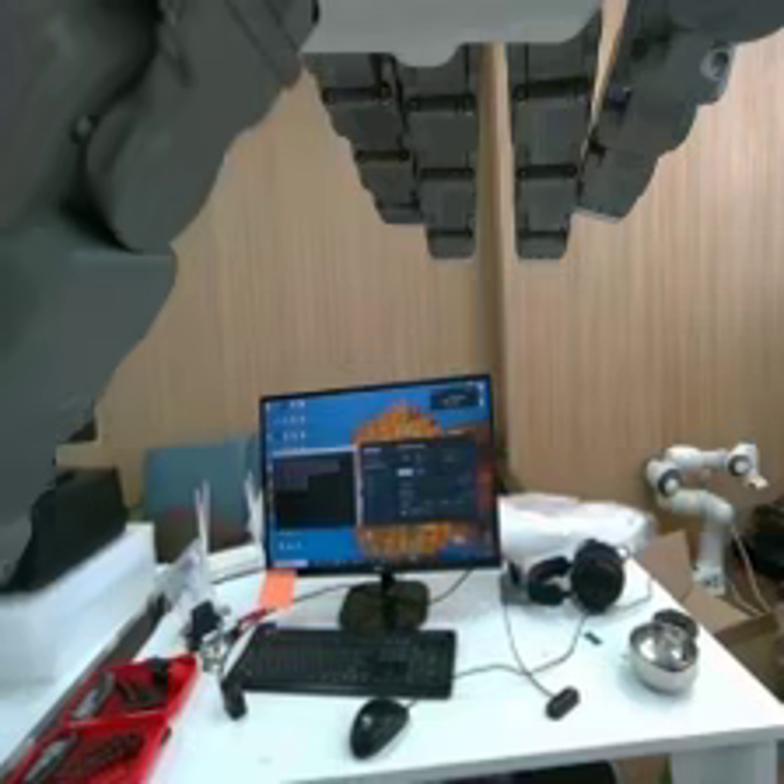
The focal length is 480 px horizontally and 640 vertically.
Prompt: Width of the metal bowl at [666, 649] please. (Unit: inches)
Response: 4.2 in, roughly.

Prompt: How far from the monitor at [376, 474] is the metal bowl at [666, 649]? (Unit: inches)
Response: Somewhere around 24.1 in.

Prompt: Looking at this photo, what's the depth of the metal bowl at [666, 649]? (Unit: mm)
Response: 821 mm, roughly.

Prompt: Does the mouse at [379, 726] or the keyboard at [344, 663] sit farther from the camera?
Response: The keyboard sits farther back.

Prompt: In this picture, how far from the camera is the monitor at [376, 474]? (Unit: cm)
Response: Roughly 109.5 cm from the viewpoint.

